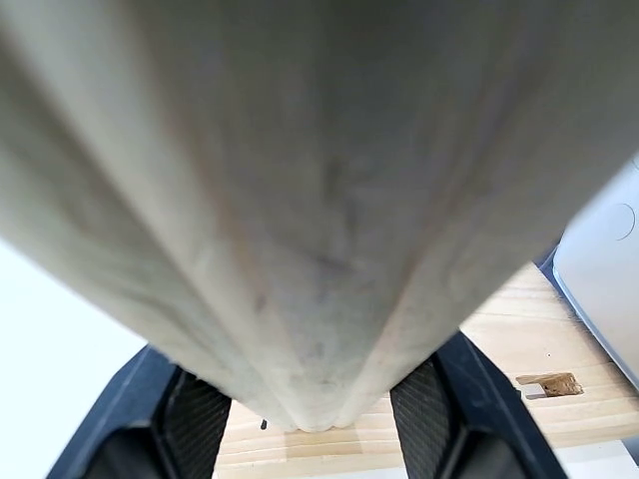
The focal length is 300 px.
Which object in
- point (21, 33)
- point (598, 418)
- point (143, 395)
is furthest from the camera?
point (598, 418)

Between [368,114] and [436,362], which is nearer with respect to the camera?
[368,114]

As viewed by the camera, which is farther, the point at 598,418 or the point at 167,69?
the point at 598,418

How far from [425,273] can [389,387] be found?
4.6cm

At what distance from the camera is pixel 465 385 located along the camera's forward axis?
0.204ft

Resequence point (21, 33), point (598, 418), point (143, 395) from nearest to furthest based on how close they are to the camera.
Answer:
point (21, 33) < point (143, 395) < point (598, 418)

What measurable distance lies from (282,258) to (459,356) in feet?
0.16

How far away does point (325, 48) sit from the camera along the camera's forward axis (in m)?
0.03

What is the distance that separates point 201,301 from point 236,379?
27mm

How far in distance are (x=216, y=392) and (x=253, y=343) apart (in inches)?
1.12

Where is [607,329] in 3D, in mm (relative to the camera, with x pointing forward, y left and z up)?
(172, -165, -39)

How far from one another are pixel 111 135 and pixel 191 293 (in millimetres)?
24

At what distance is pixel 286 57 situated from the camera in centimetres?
3.2

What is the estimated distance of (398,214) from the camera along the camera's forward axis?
42 mm

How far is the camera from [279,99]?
35 millimetres

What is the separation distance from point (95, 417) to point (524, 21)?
3.52 inches

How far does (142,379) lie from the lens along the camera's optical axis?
6.3 cm

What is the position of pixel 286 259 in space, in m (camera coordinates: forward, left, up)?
(0.045, 0.005, 0.000)

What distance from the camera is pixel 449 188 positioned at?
0.04m

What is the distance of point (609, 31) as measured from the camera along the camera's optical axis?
0.03 m

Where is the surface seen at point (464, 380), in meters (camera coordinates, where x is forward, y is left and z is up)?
(0.063, -0.030, -0.025)

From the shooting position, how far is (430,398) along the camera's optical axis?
65 mm

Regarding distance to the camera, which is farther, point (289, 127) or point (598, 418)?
point (598, 418)
